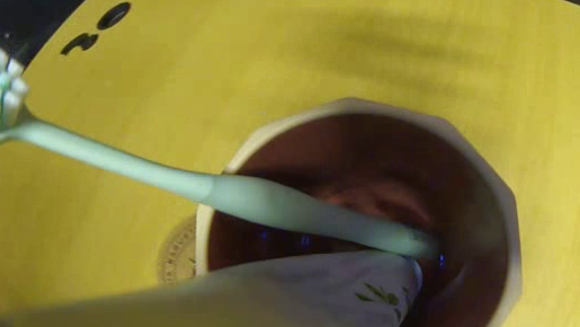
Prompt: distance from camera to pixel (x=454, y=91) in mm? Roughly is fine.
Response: 249

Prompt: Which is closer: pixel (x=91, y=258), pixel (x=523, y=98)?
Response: pixel (x=523, y=98)

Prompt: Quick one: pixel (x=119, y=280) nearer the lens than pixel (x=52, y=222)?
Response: yes

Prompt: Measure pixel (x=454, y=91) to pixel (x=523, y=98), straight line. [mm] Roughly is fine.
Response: 56

